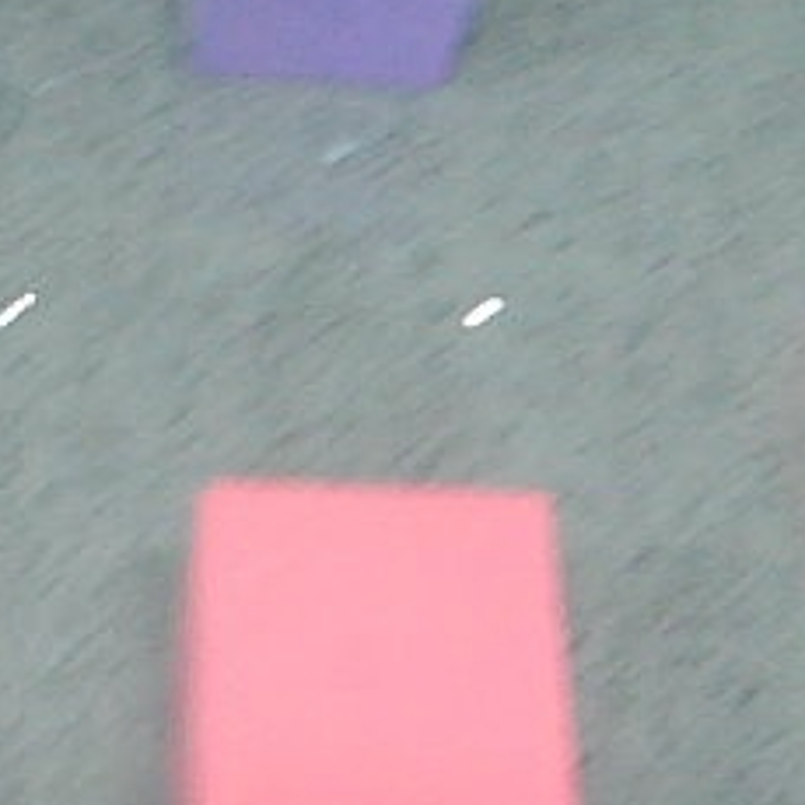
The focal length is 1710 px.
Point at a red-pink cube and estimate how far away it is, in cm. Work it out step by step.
Location: (376, 708)
Opposite edges: (179, 711), (571, 723)
Size in the image = sqrt((571 - 179)^2 + (723 - 711)^2) = 392 px
Real size: about 6.2 cm
Depth = focal length * real size / size in the image = 1710 * 6.2 / 392 = 27.0 cm
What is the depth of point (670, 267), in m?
0.404
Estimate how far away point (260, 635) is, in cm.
27.1
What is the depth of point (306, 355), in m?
0.370
